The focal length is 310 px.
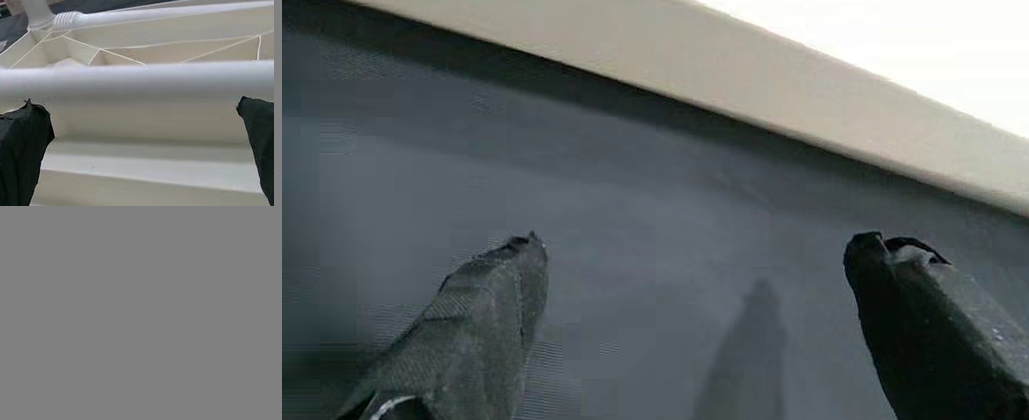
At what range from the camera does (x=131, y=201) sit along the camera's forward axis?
0.199 m

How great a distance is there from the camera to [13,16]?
737 mm

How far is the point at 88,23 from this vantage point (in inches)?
16.86

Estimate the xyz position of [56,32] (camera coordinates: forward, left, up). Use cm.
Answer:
(44.9, 12.0, 10.5)

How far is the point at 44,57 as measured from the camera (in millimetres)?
423

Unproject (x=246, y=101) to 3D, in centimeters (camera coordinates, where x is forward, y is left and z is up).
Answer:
(10.3, -3.6, 0.0)

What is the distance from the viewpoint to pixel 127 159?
0.240 m

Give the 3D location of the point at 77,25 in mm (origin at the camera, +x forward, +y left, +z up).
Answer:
(436, 86, 113)

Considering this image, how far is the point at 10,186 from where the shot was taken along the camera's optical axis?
74mm

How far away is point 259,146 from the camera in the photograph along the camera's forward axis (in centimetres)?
9.4

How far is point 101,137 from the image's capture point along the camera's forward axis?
0.269 metres

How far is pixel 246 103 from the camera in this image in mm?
103
